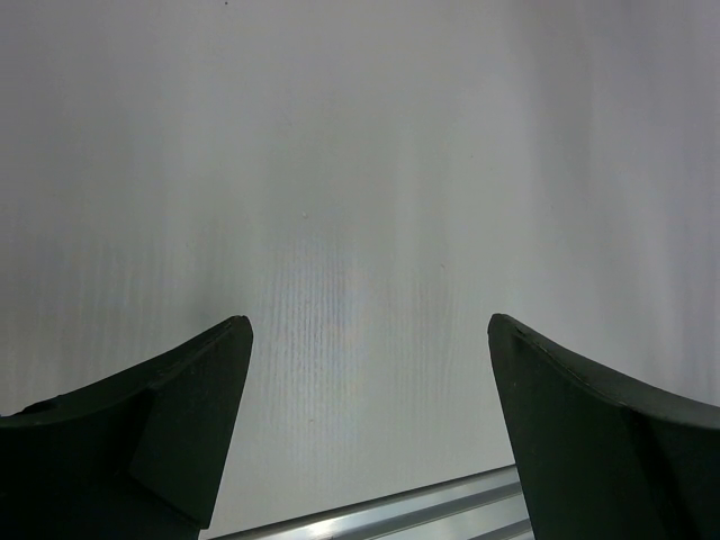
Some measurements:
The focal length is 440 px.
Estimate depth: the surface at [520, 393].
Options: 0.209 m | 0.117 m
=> 0.117 m
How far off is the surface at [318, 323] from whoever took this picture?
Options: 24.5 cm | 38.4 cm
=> 24.5 cm
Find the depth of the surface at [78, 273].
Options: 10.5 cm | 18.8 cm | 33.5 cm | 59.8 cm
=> 18.8 cm
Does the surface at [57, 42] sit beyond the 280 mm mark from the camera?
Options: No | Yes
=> No
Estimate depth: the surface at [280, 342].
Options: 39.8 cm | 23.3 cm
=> 23.3 cm
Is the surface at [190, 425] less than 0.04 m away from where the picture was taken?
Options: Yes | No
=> No
